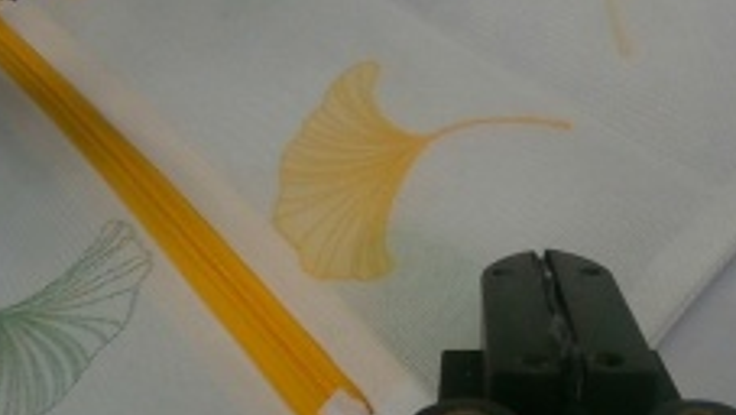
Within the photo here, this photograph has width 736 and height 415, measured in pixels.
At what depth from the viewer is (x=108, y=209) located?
0.173 metres

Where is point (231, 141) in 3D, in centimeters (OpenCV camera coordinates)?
(-3.0, -1.5, 17.0)

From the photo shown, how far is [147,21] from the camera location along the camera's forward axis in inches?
8.04

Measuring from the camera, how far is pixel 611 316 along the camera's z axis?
76 millimetres

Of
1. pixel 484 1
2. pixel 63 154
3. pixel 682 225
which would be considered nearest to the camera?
pixel 682 225

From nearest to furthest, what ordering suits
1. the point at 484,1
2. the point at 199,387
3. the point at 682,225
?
the point at 682,225 < the point at 199,387 < the point at 484,1

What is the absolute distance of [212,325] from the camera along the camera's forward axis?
14.5cm

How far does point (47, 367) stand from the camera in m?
0.156

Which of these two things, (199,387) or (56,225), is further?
(56,225)

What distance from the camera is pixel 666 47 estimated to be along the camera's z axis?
0.455ft

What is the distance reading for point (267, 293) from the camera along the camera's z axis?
0.145 m

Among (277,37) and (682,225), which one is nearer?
(682,225)

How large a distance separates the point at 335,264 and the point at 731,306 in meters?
0.074

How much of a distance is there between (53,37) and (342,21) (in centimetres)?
8.8

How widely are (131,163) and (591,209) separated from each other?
0.109m

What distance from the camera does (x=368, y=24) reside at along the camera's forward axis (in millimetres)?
174

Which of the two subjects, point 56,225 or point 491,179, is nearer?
point 491,179

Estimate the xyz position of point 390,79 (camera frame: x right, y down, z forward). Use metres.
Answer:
(0.006, -0.028, 0.162)

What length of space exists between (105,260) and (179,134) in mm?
34

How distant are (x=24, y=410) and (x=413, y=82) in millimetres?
106

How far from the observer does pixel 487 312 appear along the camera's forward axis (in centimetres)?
8.2

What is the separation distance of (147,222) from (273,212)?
31 millimetres

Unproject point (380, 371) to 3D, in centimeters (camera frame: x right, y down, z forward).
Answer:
(0.3, 3.0, 12.7)
